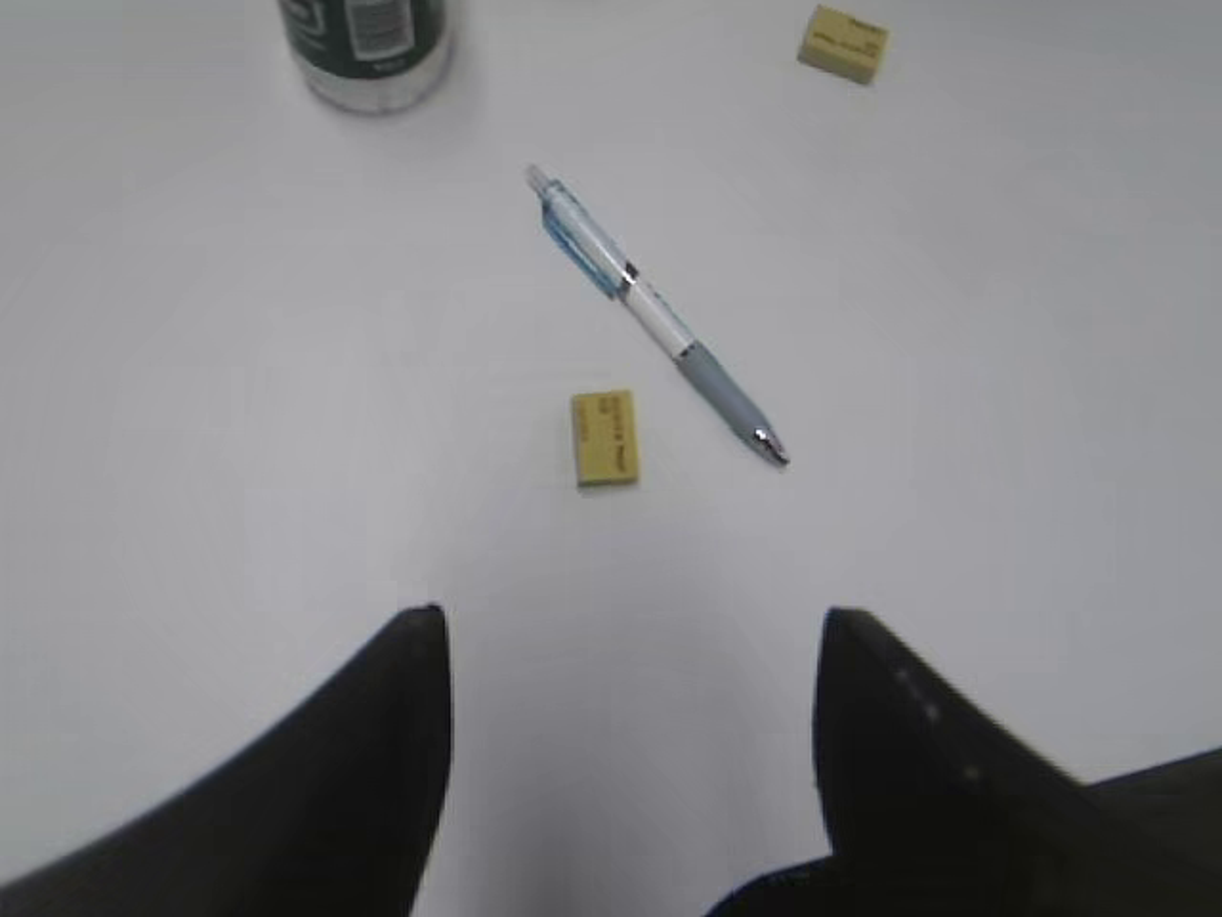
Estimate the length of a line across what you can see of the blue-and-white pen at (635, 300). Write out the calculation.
Real size ≈ 14.6 cm
Edges: (527, 176), (780, 467)
Size in pixels = √((780 - 527)² + (467 - 176)²) = 386 px
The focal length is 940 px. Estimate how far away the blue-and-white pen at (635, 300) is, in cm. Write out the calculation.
Depth = focal length · real size / size in pixels = 940 · 14.6 / 386 = 35.6 cm
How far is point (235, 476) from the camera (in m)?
0.32
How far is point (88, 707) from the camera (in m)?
0.29
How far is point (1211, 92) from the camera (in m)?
0.41
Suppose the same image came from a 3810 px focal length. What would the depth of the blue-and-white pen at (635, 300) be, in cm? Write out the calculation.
Depth = focal length · real size / size in pixels = 3810 · 14.6 / 386 = 144.1 cm
